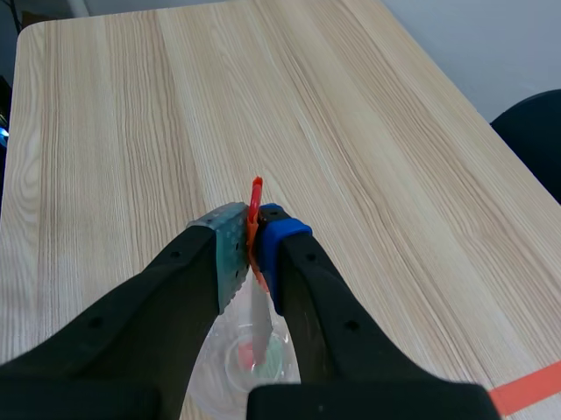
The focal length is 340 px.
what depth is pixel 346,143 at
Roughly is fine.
approx. 17 inches

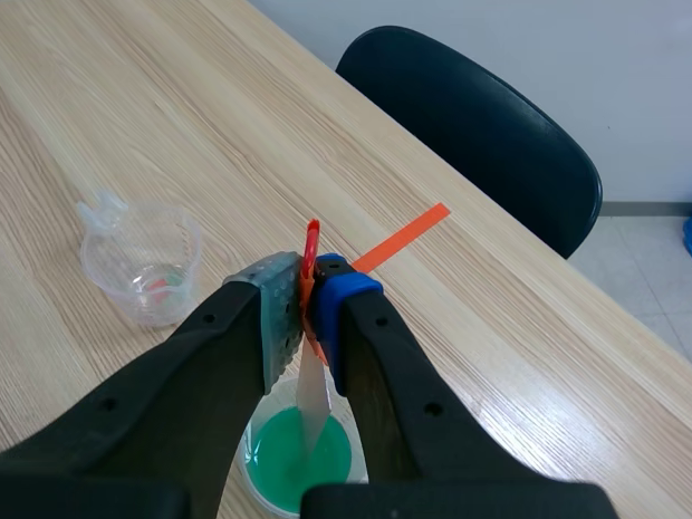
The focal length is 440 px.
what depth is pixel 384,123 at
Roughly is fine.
approx. 24 inches

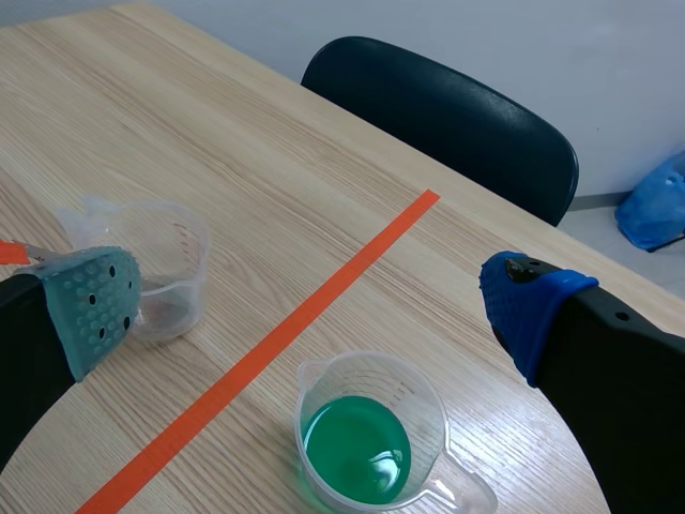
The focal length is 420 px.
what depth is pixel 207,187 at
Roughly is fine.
approx. 19 inches

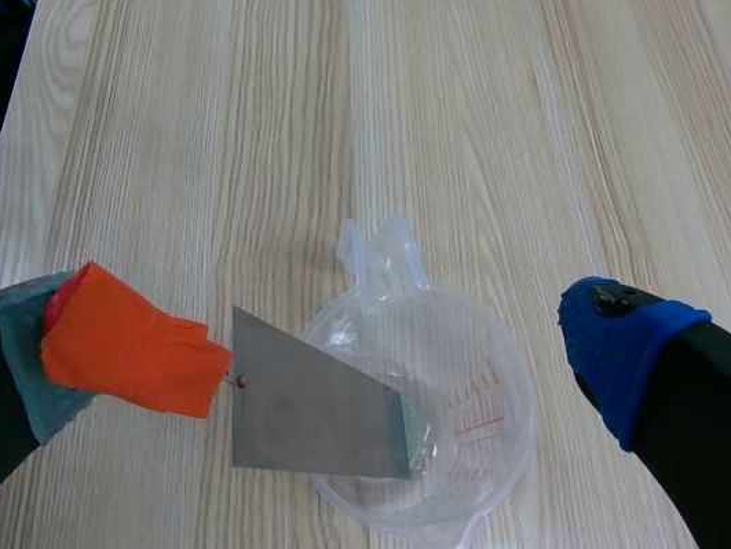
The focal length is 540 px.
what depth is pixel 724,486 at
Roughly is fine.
approx. 3 inches

